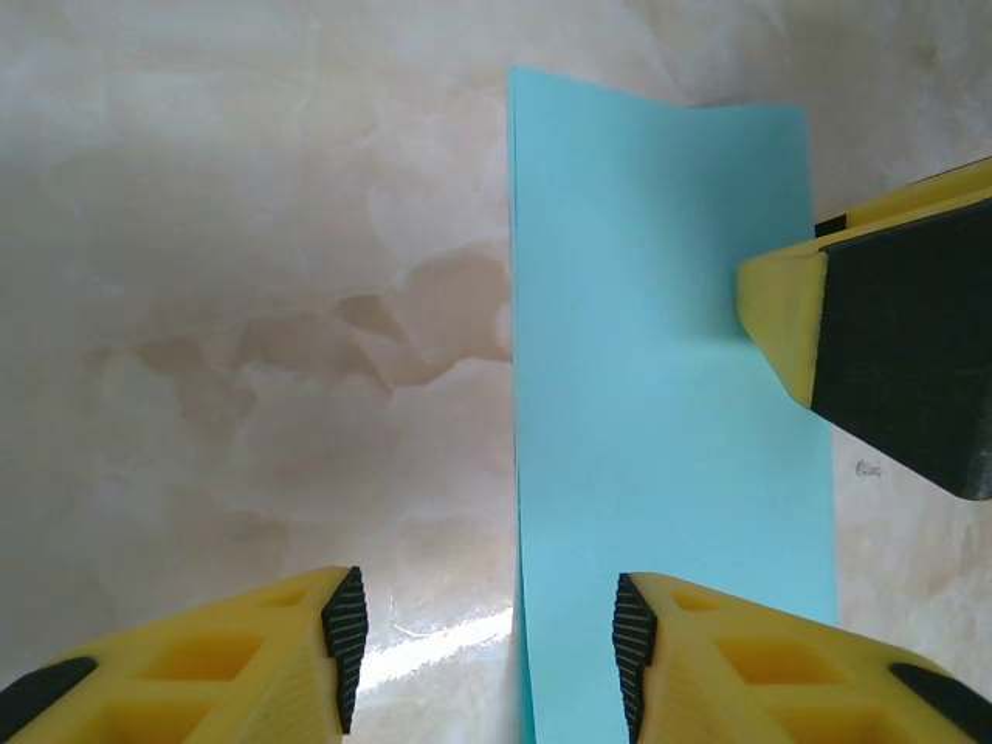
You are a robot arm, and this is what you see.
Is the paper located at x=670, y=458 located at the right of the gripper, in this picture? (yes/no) Yes
